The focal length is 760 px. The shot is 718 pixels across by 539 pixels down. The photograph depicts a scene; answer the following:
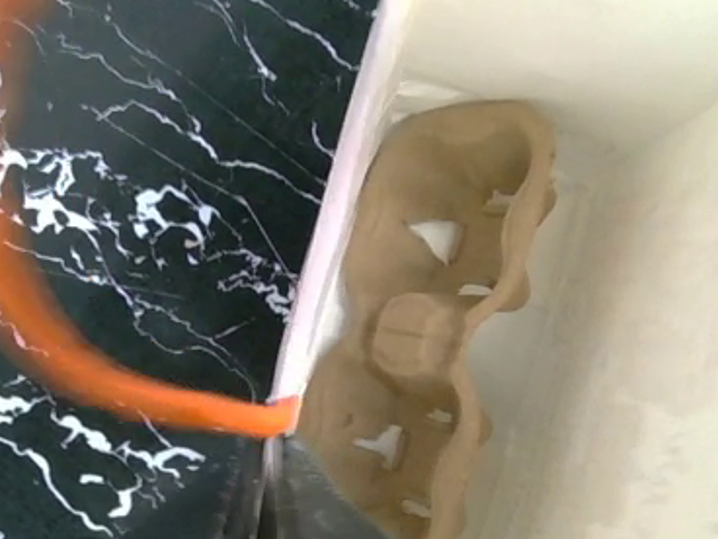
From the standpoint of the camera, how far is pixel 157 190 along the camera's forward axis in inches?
15.28

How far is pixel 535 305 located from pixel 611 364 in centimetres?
6.6

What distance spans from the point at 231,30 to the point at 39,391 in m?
0.210

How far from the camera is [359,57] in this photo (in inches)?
16.01

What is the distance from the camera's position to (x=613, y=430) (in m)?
0.293

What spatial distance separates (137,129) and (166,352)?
0.116 m

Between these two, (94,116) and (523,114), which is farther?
(94,116)

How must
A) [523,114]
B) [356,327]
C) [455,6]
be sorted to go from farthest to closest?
[356,327], [523,114], [455,6]

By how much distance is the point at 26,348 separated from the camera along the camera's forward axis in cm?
37.2

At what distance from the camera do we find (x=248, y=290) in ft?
1.268

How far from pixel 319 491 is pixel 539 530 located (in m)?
0.243

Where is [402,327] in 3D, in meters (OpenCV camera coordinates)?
(0.019, 0.026, 0.337)

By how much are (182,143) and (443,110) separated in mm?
133

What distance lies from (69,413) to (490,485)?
0.211 metres

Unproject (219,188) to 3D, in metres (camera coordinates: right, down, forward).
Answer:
(-0.072, -0.041, 0.391)

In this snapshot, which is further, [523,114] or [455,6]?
[523,114]

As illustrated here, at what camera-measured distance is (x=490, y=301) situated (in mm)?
316

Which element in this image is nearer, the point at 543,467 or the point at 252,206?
the point at 543,467

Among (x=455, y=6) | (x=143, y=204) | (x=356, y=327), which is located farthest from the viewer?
(x=143, y=204)

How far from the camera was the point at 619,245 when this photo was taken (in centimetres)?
33.1

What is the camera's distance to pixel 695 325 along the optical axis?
26.2 centimetres

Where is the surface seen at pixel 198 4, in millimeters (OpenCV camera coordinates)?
(-84, -136, 402)

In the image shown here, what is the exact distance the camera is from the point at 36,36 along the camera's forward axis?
39.2cm
